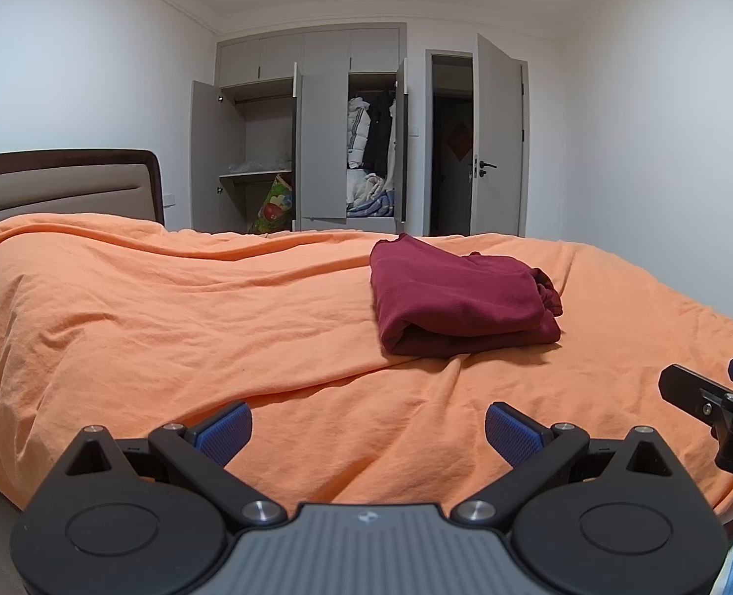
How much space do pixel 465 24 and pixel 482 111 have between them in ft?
3.674

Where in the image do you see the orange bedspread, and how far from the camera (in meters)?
(167,319), 0.366 meters

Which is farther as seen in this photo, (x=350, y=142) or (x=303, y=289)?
(x=350, y=142)

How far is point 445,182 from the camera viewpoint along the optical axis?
3189 millimetres

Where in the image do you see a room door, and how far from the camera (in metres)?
(496,141), 2.396 metres

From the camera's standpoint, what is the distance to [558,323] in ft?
1.433

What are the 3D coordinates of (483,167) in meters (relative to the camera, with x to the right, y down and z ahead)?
(0.797, -0.904, 2.334)

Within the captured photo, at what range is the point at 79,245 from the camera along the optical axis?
421mm

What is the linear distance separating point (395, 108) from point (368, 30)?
0.783 meters

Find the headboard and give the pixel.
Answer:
(64,185)

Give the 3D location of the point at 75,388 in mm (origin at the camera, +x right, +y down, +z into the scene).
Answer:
(-230, 68, 216)

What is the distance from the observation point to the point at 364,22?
8.262 ft

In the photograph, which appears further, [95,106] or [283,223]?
[283,223]

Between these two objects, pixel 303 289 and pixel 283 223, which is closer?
pixel 303 289

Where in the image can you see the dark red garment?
(459,297)

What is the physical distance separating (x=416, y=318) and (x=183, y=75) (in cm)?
306.5

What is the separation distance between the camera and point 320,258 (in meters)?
0.723

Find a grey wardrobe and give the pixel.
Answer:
[311,137]

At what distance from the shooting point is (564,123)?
100.79 inches

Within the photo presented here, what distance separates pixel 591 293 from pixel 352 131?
2.802m

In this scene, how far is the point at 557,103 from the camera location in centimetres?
254.2

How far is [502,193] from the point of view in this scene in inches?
102.67
